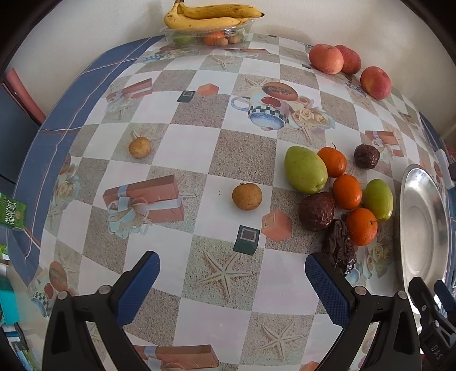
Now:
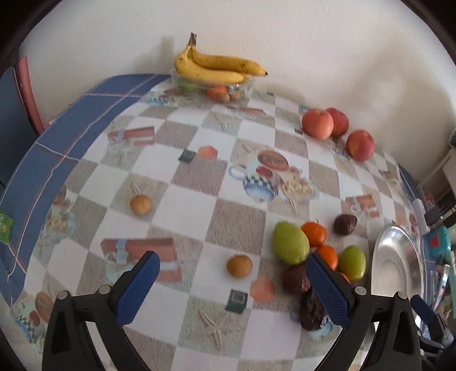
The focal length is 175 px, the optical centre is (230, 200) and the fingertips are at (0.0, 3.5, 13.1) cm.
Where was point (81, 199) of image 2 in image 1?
[84, 160]
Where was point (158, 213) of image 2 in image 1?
[159, 153]
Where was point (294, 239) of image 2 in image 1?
[308, 163]
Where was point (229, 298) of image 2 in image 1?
[237, 236]
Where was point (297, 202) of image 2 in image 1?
[311, 131]
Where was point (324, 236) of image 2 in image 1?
[344, 164]
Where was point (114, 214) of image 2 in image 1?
[115, 164]
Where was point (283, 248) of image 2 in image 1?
[296, 174]
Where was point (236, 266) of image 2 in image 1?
[243, 196]
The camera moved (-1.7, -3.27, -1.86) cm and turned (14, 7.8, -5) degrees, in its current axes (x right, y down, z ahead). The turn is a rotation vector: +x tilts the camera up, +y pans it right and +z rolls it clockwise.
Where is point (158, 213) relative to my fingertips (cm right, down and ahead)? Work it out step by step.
Same point in image 1: (159, 153)
Lens distortion: too large to triangulate
Depth: about 19.8 cm
Right of the camera: about -8.7 cm
Down from the camera: about 1.5 cm
From the fingertips = (right, down, depth) - fingertips = (-8.7, 1.5, 19.8) - (0.0, 3.5, 13.1) = (-8.7, -2.0, 6.7) cm
Between the fingers? no
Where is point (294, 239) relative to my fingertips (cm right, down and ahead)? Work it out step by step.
Same point in image 1: (308, 163)
Lens distortion: too large to triangulate
Depth: about 17.3 cm
Right of the camera: about 6.7 cm
Down from the camera: about 4.1 cm
From the fingertips = (right, down, depth) - fingertips = (6.7, 4.1, 17.3) - (0.0, 3.5, 13.1) = (6.7, 0.6, 4.2) cm
Between the fingers? no
